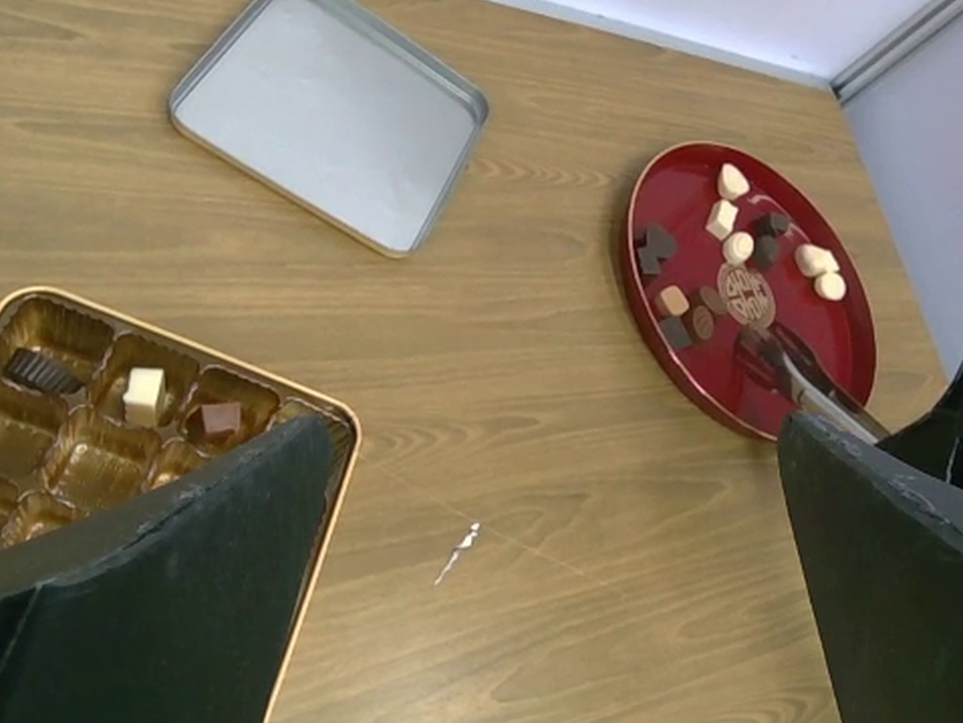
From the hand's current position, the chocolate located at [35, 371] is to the left.
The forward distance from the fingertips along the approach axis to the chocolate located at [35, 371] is 0.149 metres.
